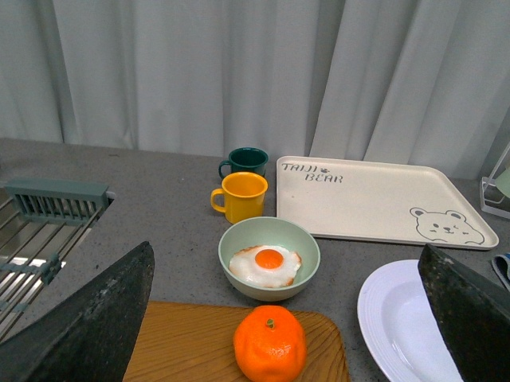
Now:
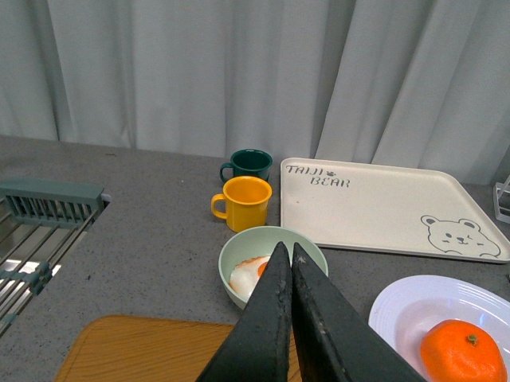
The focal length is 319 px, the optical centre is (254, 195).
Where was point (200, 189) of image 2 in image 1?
[200, 186]
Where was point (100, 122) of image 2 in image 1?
[104, 125]
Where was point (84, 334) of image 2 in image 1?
hidden
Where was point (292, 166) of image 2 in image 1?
[287, 164]
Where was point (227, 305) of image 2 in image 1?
[227, 290]
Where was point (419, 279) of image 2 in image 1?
[406, 264]
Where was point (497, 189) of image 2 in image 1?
[483, 183]
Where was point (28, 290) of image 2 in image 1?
[39, 281]
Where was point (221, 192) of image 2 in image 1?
[219, 187]
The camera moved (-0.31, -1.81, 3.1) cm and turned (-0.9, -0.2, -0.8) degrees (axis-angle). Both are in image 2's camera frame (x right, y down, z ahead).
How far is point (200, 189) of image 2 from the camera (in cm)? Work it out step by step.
In image 1: (200, 186)
Lens distortion: small
Corrected for the turn = (200, 186) rotated by (0.9, 0.2, 0.8) degrees = (201, 180)
Shift in y = 180 − 189 = -9 px, too small to triangulate
Estimated depth ≈ 61.6 cm
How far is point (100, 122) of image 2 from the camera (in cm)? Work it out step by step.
In image 1: (104, 125)
Lens distortion: small
Corrected for the turn = (104, 125) rotated by (0.9, 0.2, 0.8) degrees = (106, 118)
Shift in x = 106 − 100 = 6 px, too small to triangulate
Estimated depth ≈ 70.4 cm
